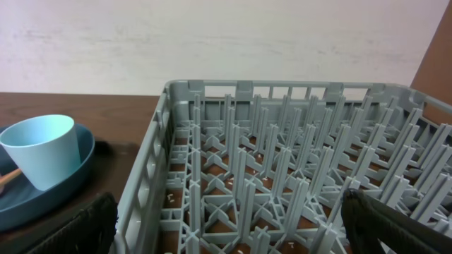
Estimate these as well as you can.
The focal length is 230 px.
> If I poke the light blue cup on its right side, will it slide toward the centre of the photo?
no
> In the picture, is moving to the blue plate at (x=27, y=202) from the centre a move away from or towards the left edge?
towards
